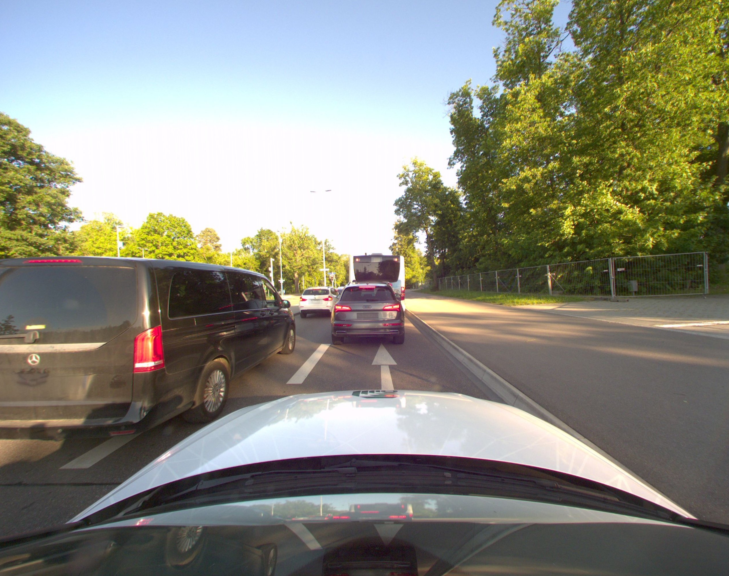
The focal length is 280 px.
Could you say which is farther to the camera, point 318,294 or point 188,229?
point 188,229

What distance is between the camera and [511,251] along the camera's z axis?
19.4 m

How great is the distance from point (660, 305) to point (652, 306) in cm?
80

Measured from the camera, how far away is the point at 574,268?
1624 centimetres

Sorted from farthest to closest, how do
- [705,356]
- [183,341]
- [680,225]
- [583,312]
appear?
[680,225], [583,312], [705,356], [183,341]

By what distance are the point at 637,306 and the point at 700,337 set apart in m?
6.22

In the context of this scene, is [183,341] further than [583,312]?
No

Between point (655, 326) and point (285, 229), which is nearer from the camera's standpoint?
point (655, 326)

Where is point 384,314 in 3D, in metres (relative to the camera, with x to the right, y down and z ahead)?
(0.49, 0.61, 6.66)

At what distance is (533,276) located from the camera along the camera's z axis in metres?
21.9

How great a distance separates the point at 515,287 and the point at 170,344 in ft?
77.7

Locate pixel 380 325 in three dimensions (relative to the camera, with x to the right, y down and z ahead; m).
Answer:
(0.39, 0.88, 6.61)

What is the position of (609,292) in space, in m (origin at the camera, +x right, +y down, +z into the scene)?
(13.54, 0.23, 15.04)

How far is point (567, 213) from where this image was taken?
16.1 m

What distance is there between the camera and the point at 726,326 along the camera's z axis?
6028 mm

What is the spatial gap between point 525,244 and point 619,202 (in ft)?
18.1

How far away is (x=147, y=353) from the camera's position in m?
2.48

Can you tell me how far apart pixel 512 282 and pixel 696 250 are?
35.9ft

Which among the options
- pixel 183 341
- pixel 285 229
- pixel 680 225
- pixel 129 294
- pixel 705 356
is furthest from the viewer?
pixel 285 229

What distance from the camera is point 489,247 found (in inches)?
1084

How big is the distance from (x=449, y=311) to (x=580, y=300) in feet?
22.6

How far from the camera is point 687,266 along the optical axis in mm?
15560

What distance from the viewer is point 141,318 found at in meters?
2.45
